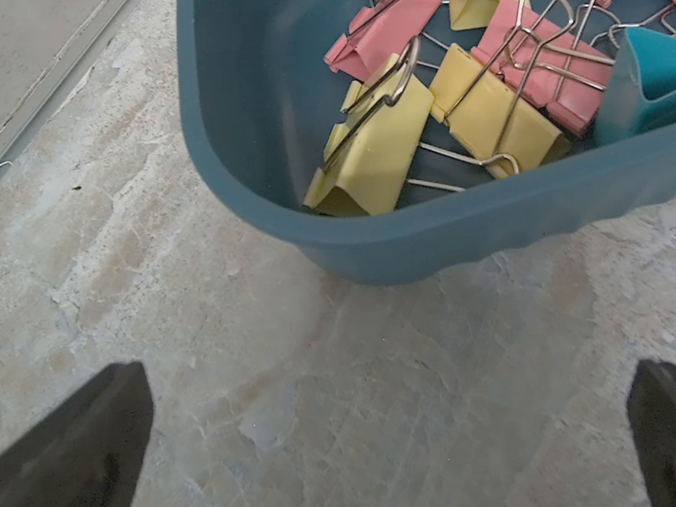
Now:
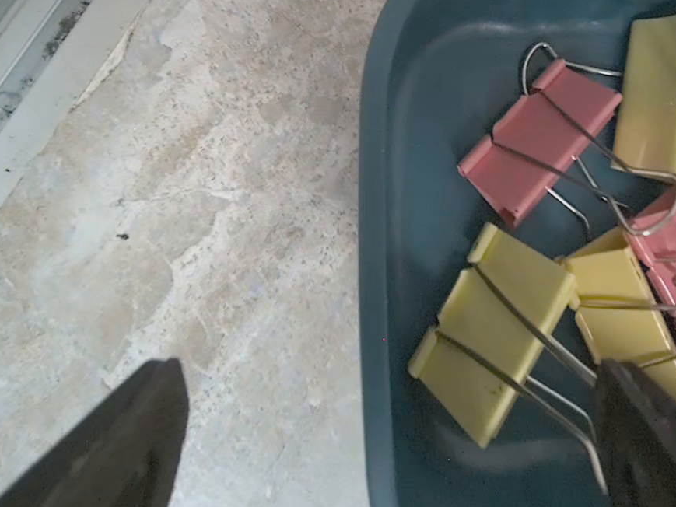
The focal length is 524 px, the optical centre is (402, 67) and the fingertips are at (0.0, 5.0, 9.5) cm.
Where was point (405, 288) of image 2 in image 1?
[297, 151]
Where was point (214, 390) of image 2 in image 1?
[143, 283]
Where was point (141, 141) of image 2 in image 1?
[95, 125]
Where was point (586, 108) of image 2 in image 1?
[422, 1]
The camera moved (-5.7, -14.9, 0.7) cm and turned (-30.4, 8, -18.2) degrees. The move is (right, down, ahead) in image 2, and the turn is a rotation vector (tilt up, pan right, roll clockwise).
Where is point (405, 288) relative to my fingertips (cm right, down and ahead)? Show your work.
In image 1: (297, 151)
Lens distortion: small
With the camera's turn undone = (297, 151) rotated by (30.4, -8, 18.2) degrees = (230, -192)
Parallax in y = -192 - 288 = -480 px
Pixels from centre = -192 - 67 = -259 px
Depth = (focal length · move down - pixels from centre · move ahead) / parallax = (524 · (-14.9) - (-259) · 0.7) / (-480) = (-7807.6 - (-181.3)) / (-480) = -7626.3 / (-480) = 15.9 cm
Right of the camera ≈ 0.1 cm
Down from the camera ≈ 6.3 cm
From the fingertips = (right, down, depth) - fingertips = (0.1, 6.3, 15.9) - (0.0, 5.0, 9.5) = (0.1, 1.3, 6.4) cm
Would the fingertips close on that exact spot? no
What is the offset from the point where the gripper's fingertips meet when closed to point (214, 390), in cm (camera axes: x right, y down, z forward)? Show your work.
In image 1: (143, 283)
Lens distortion: small
With the camera's turn undone = (143, 283) rotated by (30.4, -8, 18.2) degrees = (41, -105)
Parallax in y = -105 - 390 = -495 px
Pixels from centre = -105 - 67 = -172 px
Depth = (focal length · move down - pixels from centre · move ahead) / parallax = (524 · (-14.9) - (-172) · 0.7) / (-495) = (-7807.6 - (-120.4)) / (-495) = -7687.2 / (-495) = 15.5 cm
Right of the camera ≈ -5.6 cm
Down from the camera ≈ 9.0 cm
From the fingertips = (right, down, depth) - fingertips = (-5.6, 9.0, 15.5) - (0.0, 5.0, 9.5) = (-5.6, 4.0, 6.0) cm
Would the fingertips close on that exact spot? no
